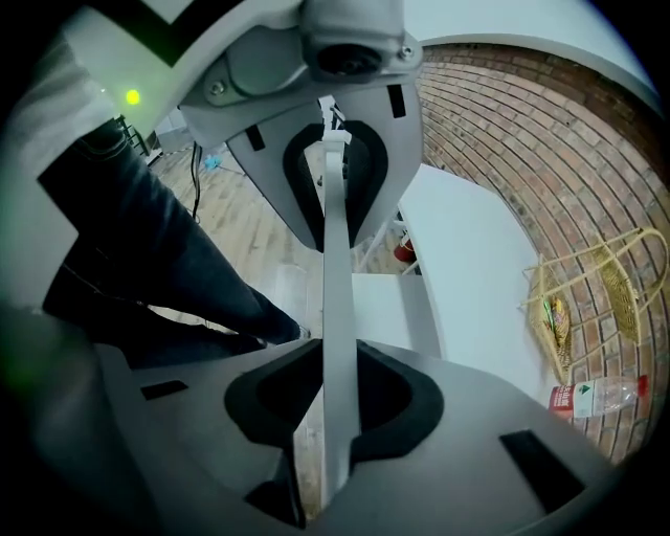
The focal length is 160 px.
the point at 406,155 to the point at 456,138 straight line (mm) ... 1089
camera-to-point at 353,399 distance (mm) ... 68
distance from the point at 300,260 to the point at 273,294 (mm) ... 278
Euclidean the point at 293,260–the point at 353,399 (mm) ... 991
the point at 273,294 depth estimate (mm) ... 886
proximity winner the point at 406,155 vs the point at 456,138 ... point at 406,155
